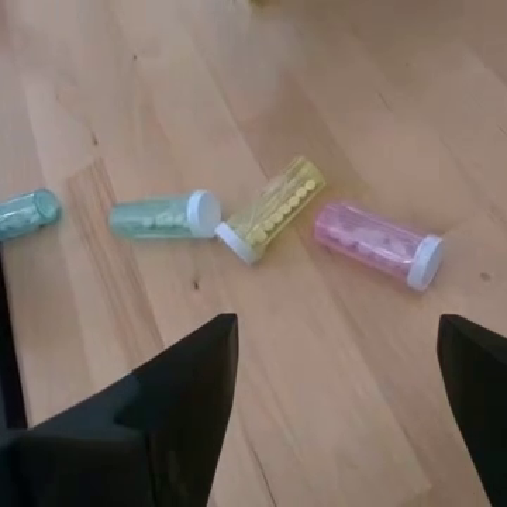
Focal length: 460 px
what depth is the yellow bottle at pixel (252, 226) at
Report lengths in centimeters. Approx. 24.4 centimeters
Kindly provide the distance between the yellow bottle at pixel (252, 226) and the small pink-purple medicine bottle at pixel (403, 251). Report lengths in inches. Approx. 3.2 inches
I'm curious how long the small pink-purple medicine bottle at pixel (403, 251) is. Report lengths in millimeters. Approx. 64 millimeters
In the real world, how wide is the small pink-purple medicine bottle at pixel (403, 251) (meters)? Approx. 0.023 meters
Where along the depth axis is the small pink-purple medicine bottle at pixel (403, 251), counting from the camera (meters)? Approx. 0.214 meters
